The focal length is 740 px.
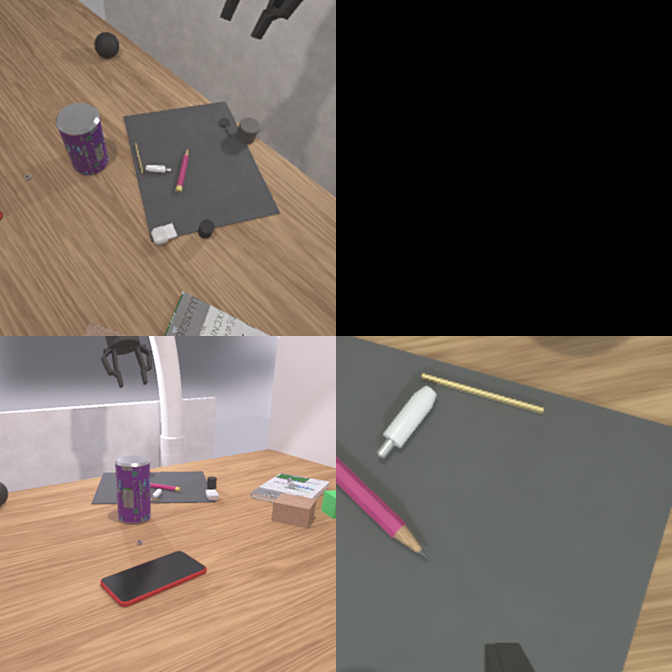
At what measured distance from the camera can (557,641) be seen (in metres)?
0.386

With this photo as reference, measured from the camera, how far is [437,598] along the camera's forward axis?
0.388m

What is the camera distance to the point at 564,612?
39.0 cm

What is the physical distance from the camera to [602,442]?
408mm

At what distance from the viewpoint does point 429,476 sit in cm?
40.1

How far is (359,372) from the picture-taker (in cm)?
41.1

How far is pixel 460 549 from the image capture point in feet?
1.291

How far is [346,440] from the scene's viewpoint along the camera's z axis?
0.403 meters
